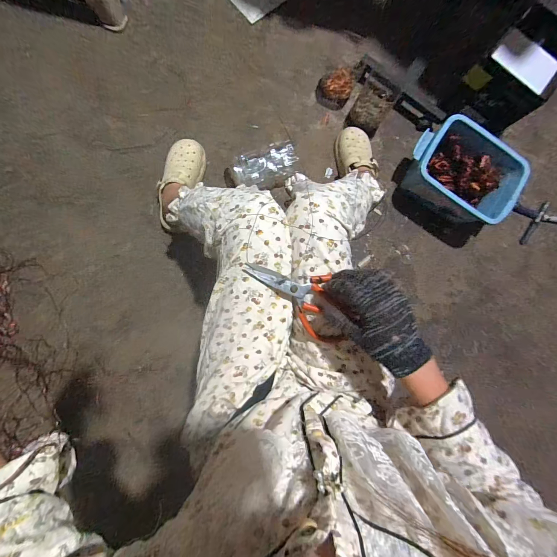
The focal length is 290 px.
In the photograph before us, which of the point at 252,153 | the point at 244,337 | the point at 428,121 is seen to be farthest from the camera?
the point at 428,121

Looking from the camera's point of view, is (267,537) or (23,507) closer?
(267,537)

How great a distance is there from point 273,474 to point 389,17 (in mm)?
1131

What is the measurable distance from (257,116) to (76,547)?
0.926 meters

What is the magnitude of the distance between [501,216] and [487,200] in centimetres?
6.7

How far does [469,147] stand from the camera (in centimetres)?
73.8

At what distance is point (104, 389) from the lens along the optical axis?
0.831 m

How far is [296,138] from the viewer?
86.3cm

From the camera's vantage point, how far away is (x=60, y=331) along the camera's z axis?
2.570 ft

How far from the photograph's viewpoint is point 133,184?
2.730 ft

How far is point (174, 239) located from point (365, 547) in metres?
0.804

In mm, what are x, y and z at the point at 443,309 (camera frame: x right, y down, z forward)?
(511, 96, 887)

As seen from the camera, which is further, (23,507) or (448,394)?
(448,394)

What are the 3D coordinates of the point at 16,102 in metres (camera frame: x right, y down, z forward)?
(-0.681, -0.456, 0.746)

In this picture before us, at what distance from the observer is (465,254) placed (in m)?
0.869

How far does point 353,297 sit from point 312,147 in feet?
2.154

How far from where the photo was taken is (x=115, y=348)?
0.844 meters

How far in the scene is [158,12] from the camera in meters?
0.818

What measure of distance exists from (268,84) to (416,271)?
722 millimetres

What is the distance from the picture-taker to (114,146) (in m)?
0.817

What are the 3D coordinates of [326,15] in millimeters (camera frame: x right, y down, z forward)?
(142, -774, 847)

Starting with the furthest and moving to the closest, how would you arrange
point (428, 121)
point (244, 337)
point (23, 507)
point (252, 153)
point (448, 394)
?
point (428, 121) → point (252, 153) → point (244, 337) → point (448, 394) → point (23, 507)

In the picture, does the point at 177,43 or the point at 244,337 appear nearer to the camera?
the point at 244,337
